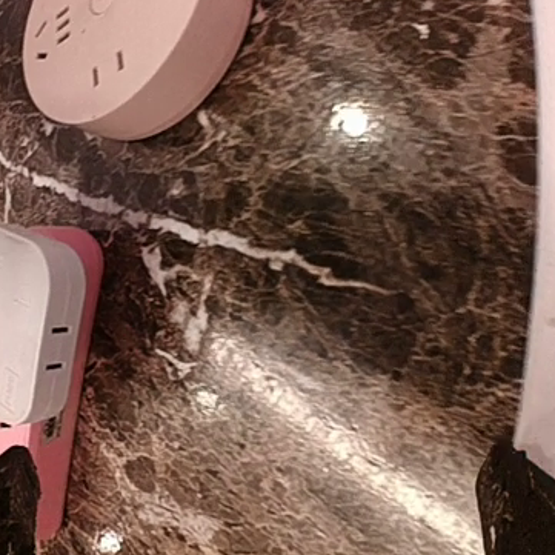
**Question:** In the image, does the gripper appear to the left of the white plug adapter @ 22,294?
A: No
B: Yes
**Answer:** A

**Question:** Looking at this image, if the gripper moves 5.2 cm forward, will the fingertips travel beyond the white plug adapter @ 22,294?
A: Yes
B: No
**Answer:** B

